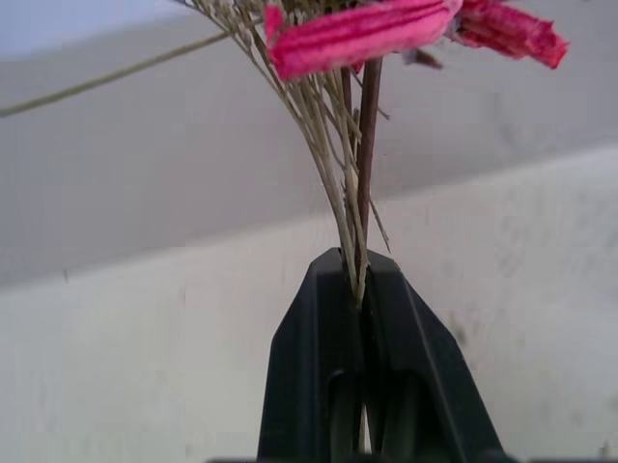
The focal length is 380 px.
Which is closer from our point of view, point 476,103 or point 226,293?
point 226,293

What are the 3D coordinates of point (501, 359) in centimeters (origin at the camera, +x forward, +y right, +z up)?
(19.5, 9.9, -6.4)

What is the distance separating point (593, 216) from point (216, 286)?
24.8 cm

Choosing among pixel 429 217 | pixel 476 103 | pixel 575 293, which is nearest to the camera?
pixel 575 293

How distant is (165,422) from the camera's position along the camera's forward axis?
0.679 feet

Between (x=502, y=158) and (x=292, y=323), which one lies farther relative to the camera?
(x=502, y=158)

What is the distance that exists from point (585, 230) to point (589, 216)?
1.2 centimetres

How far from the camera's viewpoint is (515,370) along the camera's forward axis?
19.0cm

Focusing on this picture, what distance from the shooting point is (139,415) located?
0.212 metres

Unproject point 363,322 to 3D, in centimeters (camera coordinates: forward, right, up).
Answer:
(7.3, 1.0, -1.7)

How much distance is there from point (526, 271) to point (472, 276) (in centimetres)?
3.1

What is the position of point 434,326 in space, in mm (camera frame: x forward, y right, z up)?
(68, 22, -16)

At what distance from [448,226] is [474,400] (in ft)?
0.674

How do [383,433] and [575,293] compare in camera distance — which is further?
[575,293]

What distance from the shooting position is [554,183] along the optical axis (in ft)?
0.848

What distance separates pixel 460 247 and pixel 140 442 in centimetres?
21.8

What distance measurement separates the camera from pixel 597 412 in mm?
173

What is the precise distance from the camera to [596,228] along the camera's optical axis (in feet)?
0.761

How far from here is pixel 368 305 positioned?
72mm

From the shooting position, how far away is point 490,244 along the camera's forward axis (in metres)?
0.238

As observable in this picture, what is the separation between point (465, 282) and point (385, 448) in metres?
0.177

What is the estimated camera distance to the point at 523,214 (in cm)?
24.8

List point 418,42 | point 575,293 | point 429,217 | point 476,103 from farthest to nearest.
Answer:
1. point 476,103
2. point 429,217
3. point 575,293
4. point 418,42
